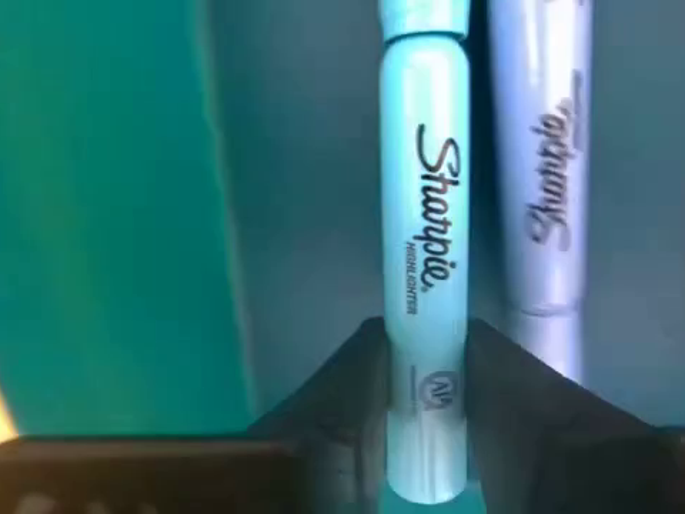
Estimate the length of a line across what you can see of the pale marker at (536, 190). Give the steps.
Real span ≈ 1.8 cm
Endpoints: (498, 190), (587, 190)
Apparent span = 587 − 498 = 89 px
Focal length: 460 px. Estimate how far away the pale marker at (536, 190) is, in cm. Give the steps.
Depth = focal length × real span ÷ apparent span = 460 × 1.8 ÷ 89 = 9.3 cm
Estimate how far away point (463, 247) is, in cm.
9.2
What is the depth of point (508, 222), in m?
0.104
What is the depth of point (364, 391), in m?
0.069
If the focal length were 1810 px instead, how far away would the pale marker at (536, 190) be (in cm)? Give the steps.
Depth = focal length × real span ÷ apparent span = 1810 × 1.8 ÷ 89 = 36.6 cm
